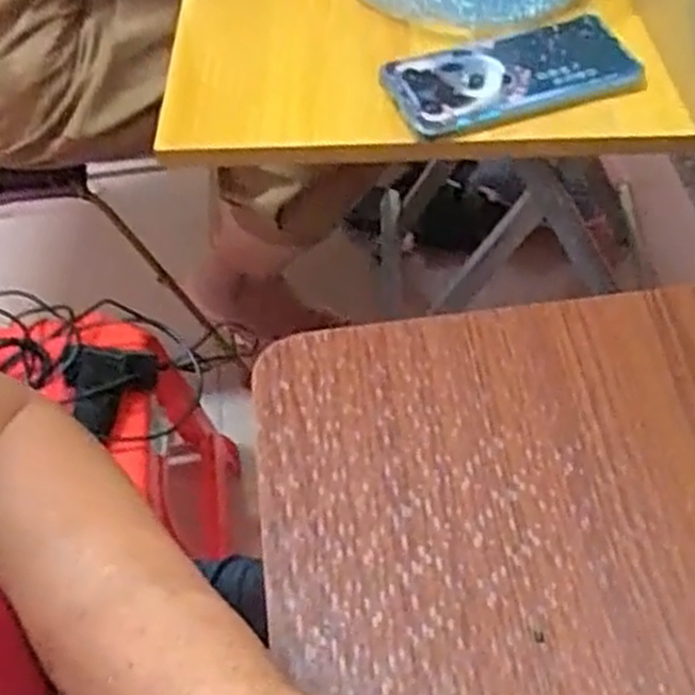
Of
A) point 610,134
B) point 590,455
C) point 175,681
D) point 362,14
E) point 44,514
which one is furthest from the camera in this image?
point 362,14

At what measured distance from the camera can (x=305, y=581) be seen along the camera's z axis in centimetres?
33.6

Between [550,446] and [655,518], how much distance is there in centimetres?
5.6

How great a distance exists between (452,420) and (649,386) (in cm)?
9.4

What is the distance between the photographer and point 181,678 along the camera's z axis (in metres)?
0.224

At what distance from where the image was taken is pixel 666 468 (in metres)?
0.354

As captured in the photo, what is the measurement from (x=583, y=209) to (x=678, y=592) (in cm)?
54.1

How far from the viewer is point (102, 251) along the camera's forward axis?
1.154m

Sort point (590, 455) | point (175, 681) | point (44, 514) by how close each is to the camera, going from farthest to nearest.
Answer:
1. point (590, 455)
2. point (44, 514)
3. point (175, 681)

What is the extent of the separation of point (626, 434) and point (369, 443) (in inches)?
4.59

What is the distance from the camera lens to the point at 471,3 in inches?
24.93

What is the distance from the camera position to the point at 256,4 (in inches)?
26.38

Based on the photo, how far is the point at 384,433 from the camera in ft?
1.249

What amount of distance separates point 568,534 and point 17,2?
0.633 metres

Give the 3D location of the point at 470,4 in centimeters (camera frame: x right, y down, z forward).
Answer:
(9.2, -24.3, 63.3)

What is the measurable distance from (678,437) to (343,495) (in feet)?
0.501

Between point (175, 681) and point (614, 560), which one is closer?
point (175, 681)

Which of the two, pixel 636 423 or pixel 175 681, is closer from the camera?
pixel 175 681

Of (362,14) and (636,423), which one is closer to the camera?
(636,423)

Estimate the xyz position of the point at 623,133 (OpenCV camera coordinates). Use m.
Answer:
(0.186, -0.141, 0.566)

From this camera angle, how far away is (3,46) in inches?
29.08

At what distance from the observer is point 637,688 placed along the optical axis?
29.7 centimetres

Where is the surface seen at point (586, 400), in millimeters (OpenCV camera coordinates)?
(112, 25, 381)
